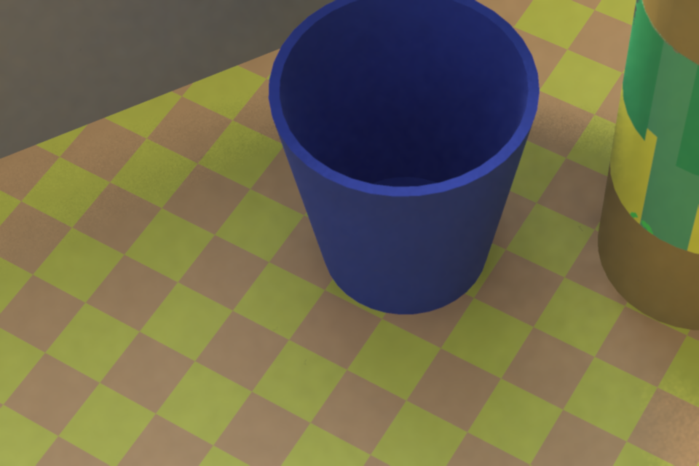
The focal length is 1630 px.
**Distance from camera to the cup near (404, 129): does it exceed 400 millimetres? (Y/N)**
Y

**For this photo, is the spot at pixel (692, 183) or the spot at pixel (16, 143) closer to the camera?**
the spot at pixel (692, 183)

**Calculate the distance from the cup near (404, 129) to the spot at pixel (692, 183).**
104 millimetres

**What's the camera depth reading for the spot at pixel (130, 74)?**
524 millimetres

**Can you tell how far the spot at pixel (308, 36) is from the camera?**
453 millimetres

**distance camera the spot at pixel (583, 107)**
530 millimetres

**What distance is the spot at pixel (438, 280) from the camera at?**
470 millimetres

